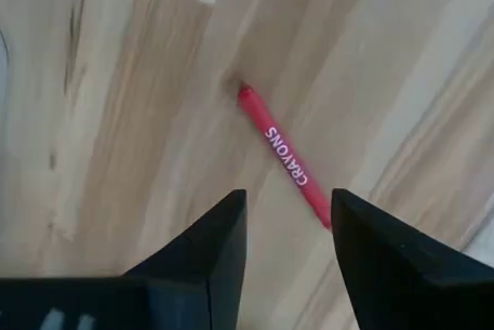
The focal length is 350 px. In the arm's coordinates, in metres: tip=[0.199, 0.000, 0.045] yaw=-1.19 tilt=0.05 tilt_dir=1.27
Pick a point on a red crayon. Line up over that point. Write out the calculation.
Red crayon: at (283, 156)
Spot straight below the gripper: (287, 143)
Offset right in the image ≈ -0.002 m
Offset up in the image ≈ -0.007 m
Image right, in the arm's axes = (cos(yaw), sin(yaw)) = (cos(-1.19), sin(-1.19)) = (0.372, -0.928)
Image up, in the arm's axes = (-sin(yaw), cos(yaw)) = (0.928, 0.372)
Move = offset right · image right + offset up · image up = -0.002 · (0.372, -0.928) + (-0.007) · (0.928, 0.372) = (-0.007, -0.001) m
Goal = tip + move = (0.199, 0.000) + (-0.007, -0.001) = (0.192, -0.001) m
Length of the move = √((-0.007)² + (-0.001)²) = 0.007 m
Already lined up (within 0.02 m)? 0.007 < 0.02, so yes
